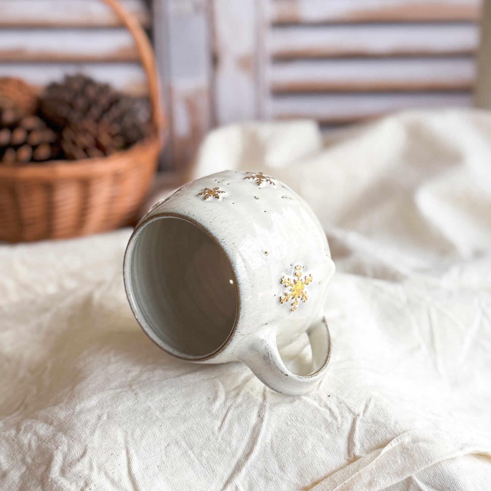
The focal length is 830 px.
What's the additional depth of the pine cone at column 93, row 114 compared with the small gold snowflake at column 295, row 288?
30.1 centimetres

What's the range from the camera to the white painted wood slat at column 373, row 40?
92.4 centimetres

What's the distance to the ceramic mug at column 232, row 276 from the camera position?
44.5 centimetres

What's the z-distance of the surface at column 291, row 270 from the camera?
40.3 centimetres

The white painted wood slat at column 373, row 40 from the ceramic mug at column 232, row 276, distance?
55.7 centimetres

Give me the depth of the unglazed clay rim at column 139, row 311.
43.3 centimetres

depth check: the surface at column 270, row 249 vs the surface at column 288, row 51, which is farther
the surface at column 288, row 51

